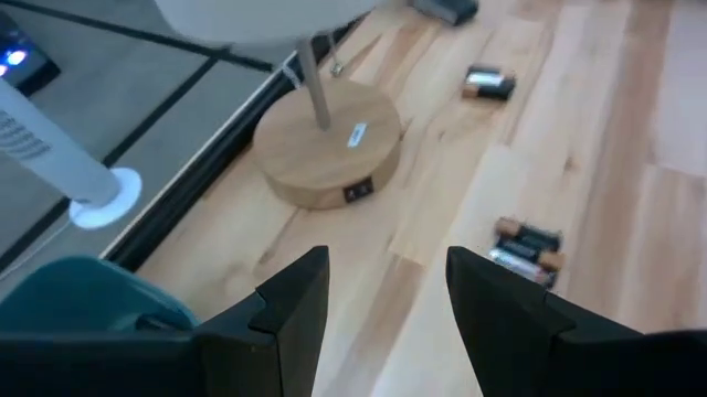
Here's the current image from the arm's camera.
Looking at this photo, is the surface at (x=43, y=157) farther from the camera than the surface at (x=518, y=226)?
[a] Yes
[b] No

a

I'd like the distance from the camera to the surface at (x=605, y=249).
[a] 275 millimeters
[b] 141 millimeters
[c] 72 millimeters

a

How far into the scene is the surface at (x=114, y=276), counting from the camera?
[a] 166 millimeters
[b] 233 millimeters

b

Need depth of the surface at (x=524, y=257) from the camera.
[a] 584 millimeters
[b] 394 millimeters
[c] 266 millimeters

c

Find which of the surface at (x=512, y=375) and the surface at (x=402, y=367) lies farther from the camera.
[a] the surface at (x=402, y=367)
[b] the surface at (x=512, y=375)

a

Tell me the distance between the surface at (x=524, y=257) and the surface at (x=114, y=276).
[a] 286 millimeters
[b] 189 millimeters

a

